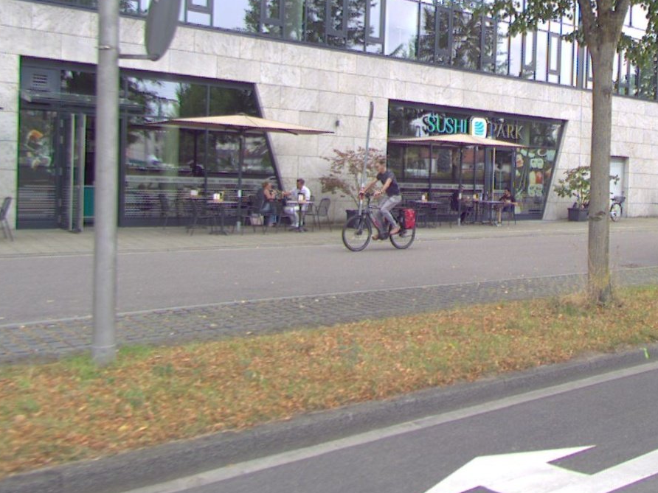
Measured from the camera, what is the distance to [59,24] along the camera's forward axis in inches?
684

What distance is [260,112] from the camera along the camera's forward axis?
20.2m

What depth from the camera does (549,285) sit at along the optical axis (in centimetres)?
1093

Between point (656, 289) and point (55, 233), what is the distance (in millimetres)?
12383

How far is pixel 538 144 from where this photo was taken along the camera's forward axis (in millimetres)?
25559

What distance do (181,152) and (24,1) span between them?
6.91m

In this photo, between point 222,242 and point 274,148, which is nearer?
point 222,242

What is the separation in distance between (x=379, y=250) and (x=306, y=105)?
660 cm

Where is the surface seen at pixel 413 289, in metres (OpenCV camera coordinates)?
(1.23, 0.60, 10.55)

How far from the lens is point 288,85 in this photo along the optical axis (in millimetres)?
20327

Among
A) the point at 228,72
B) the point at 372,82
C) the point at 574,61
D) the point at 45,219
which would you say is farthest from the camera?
the point at 574,61

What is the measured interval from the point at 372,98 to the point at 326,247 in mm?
7530

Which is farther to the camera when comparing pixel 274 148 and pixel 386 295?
pixel 274 148

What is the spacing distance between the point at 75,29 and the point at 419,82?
32.4 ft

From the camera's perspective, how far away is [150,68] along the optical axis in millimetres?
18518

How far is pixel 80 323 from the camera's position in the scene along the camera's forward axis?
8279 millimetres

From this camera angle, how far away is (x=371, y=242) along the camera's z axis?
15.4m

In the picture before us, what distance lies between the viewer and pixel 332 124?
21.1m

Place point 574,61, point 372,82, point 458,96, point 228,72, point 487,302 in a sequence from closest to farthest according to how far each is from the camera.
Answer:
point 487,302
point 228,72
point 372,82
point 458,96
point 574,61

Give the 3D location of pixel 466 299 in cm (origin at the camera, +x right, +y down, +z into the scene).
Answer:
(169, 63, 890)

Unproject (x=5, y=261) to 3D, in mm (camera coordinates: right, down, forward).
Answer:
(-5108, 194, 12889)

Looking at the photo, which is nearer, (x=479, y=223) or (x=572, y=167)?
(x=479, y=223)

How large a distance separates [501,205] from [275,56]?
8.33 meters
